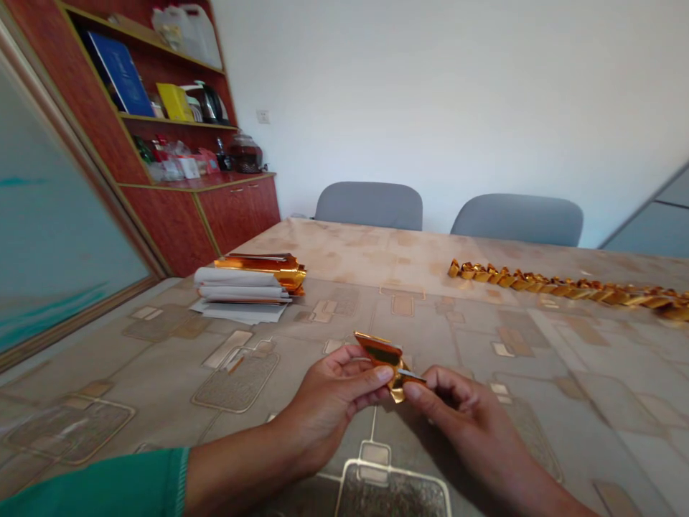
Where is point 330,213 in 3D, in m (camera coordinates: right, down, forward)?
(-0.053, -0.231, 0.866)

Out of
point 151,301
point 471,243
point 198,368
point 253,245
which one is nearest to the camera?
point 198,368

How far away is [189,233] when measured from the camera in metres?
1.25

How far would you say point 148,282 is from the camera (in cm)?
149.5

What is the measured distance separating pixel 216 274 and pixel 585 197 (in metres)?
2.02

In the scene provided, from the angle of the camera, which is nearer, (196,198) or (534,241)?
(534,241)

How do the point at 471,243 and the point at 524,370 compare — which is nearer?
the point at 524,370

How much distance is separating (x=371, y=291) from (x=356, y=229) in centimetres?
37.5

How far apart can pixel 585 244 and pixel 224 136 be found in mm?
2633

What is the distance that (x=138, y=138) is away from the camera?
117.2cm

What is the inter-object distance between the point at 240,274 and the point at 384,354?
0.879 ft

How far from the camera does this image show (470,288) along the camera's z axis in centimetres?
46.4

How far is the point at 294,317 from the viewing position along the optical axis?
0.37 meters

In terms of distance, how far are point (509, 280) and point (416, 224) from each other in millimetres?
472

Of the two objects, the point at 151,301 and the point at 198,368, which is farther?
the point at 151,301

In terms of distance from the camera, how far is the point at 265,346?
320 mm

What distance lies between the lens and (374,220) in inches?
34.07

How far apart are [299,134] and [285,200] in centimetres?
62.6

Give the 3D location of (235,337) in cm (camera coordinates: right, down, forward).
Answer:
(-15.3, 14.8, 33.2)

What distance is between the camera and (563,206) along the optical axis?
0.70m

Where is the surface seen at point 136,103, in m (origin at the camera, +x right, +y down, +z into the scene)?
(-0.901, -0.897, 1.021)

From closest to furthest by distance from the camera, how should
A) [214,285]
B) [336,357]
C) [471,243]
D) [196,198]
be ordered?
[336,357] → [214,285] → [471,243] → [196,198]

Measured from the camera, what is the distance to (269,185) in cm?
176.2
